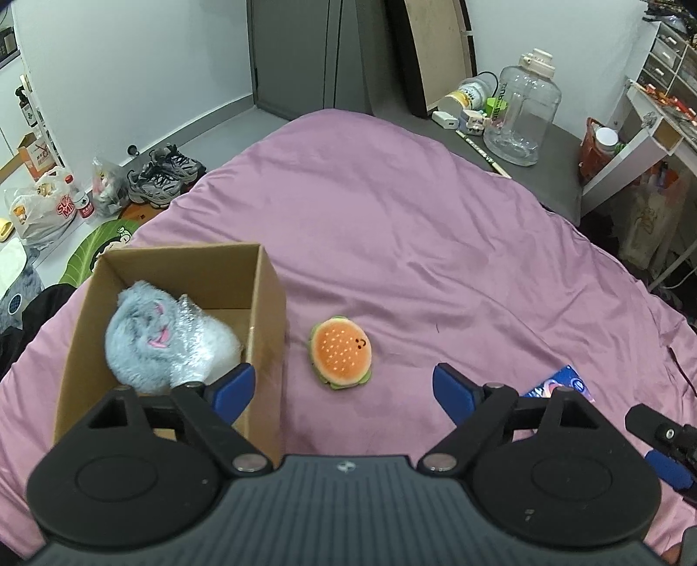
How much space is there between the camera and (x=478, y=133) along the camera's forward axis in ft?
1.758

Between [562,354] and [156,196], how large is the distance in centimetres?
112.1

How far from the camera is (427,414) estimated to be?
0.246m

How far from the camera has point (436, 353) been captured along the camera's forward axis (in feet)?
0.904

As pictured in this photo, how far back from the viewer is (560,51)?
48.8 centimetres

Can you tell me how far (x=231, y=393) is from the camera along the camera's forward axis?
10.7 cm

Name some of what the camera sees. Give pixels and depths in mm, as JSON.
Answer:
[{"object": "pink bedsheet", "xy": [414, 244], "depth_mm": 336}, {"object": "burger plush", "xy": [341, 353], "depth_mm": 249}, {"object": "cardboard box", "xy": [266, 305], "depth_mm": 211}, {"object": "grey furry toy", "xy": [140, 335], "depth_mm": 203}]

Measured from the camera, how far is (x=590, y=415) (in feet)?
0.224

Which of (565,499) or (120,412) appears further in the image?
(120,412)

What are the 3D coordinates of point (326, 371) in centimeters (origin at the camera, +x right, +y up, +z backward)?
(-1.5, -6.3, -24.5)

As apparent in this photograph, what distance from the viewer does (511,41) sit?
55.7 cm

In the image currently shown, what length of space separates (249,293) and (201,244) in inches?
2.49

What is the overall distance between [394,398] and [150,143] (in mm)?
1318

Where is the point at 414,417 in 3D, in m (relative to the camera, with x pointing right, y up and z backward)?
(0.055, -0.103, -0.244)

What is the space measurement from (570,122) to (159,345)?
0.953m

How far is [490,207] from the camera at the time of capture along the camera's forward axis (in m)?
0.371

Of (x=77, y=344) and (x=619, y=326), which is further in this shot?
(x=619, y=326)

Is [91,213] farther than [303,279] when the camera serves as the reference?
Yes
